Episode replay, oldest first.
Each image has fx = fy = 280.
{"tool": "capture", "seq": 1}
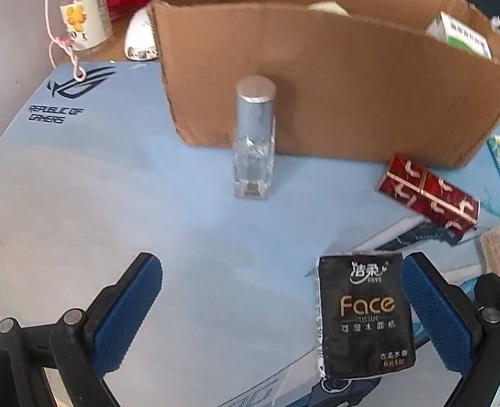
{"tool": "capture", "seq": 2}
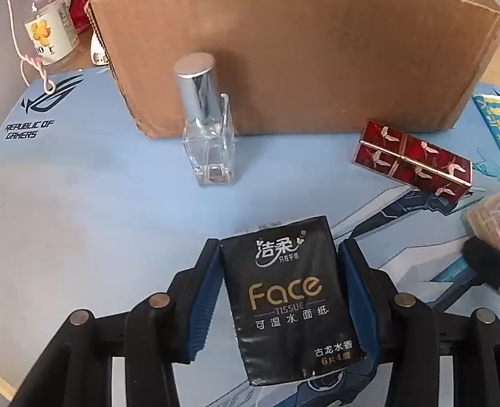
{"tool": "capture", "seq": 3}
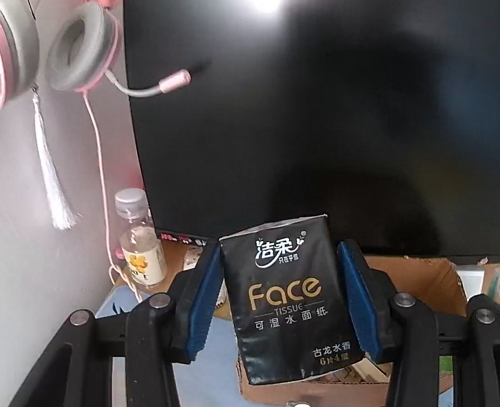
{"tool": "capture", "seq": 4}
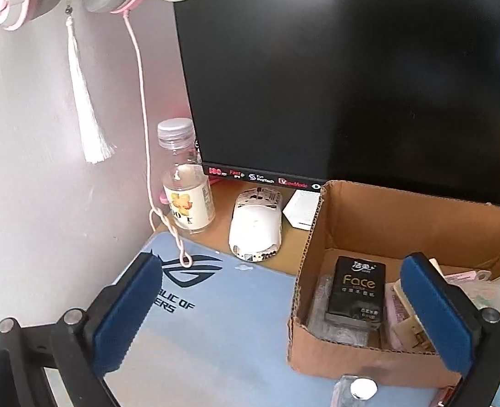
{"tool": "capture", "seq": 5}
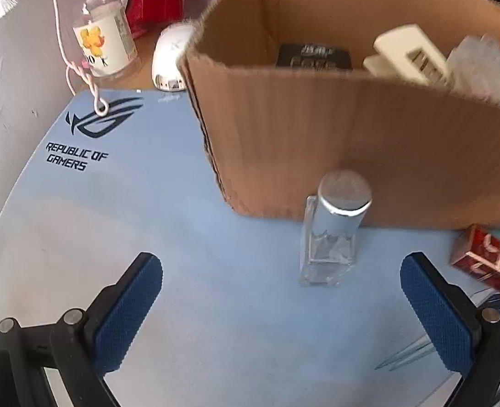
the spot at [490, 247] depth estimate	118 mm.
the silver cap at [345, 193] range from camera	88 mm.
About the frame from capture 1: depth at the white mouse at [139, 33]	246 mm.
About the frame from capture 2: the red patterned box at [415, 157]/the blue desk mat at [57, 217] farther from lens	The blue desk mat.
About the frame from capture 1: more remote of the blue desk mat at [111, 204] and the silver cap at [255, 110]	The blue desk mat.
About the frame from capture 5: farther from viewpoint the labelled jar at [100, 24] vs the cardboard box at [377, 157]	The labelled jar.
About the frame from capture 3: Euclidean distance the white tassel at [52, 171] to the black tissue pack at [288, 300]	287 mm.
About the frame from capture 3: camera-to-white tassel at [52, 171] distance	257 mm.
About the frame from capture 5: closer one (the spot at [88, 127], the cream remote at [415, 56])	The cream remote at [415, 56].
